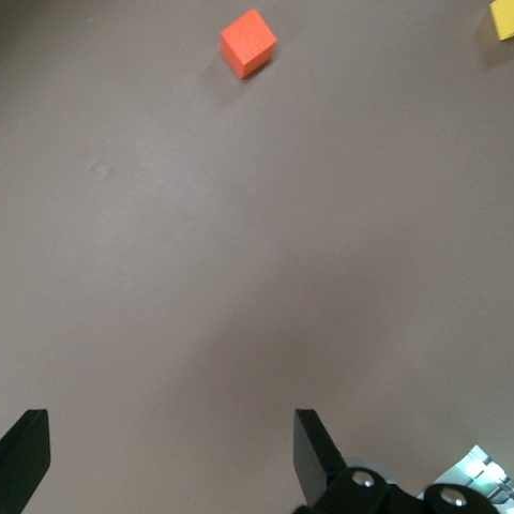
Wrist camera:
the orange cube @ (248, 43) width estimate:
0.063 metres
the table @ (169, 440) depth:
0.583 metres
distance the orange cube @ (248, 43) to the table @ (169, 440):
0.533 metres
